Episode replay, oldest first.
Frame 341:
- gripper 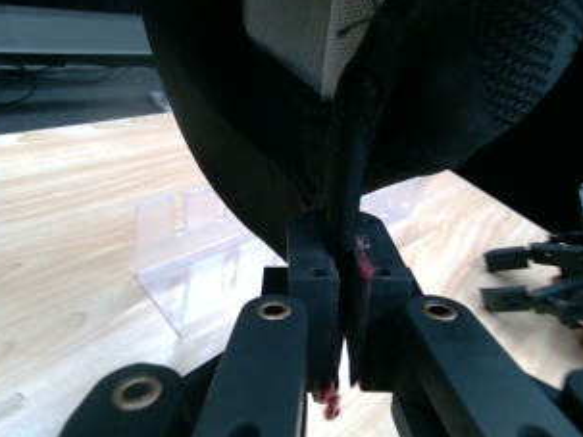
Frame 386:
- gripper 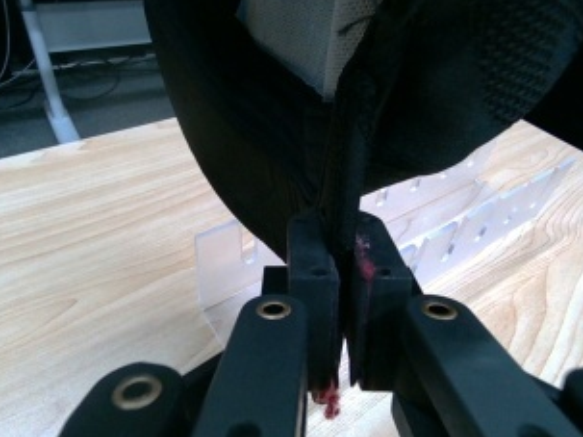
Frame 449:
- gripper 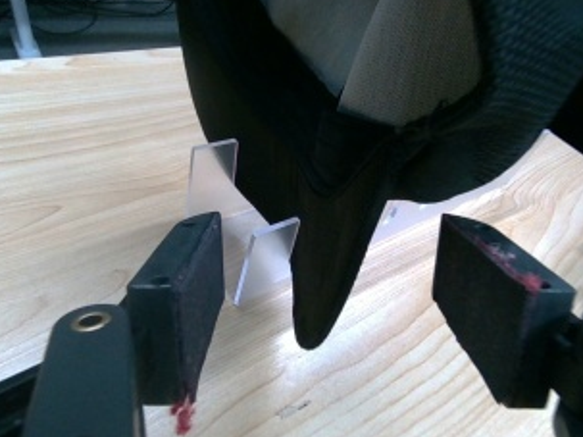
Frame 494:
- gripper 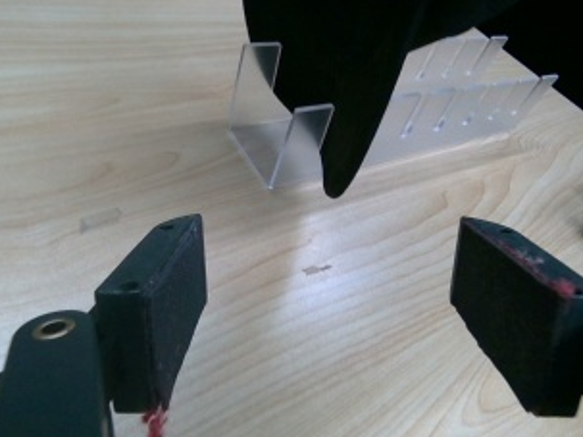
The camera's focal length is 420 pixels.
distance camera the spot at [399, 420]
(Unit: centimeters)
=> 20.8 centimetres.
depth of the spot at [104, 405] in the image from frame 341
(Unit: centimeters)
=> 5.4 centimetres.
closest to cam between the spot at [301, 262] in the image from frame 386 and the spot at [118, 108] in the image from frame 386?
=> The spot at [301, 262] in the image from frame 386.
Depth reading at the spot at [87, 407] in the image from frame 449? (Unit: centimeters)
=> 5.0 centimetres.
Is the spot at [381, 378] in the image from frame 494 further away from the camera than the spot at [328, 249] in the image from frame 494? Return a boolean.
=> False
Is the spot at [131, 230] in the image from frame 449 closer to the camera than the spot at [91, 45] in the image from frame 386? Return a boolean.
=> True
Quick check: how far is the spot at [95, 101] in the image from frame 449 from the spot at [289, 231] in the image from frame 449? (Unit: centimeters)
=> 22.6 centimetres.
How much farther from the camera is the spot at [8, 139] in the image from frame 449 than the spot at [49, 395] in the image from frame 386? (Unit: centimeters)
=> 6.8 centimetres.
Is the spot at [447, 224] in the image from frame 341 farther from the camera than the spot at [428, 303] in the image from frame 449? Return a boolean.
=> True
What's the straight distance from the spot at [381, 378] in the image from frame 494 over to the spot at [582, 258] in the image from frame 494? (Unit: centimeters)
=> 22.1 centimetres.
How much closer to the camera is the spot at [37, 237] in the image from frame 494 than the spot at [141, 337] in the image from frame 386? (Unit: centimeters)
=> 3.4 centimetres.
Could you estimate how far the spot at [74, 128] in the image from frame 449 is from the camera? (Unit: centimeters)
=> 31.1 centimetres.
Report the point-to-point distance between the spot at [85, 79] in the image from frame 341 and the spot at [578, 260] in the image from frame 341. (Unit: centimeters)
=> 201.1 centimetres.
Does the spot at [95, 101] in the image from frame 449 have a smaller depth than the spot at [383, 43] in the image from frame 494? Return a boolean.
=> False
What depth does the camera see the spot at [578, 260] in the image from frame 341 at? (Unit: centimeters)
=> 37.3 centimetres.
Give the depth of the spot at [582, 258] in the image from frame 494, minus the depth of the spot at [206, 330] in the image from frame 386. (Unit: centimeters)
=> 7.3 centimetres.
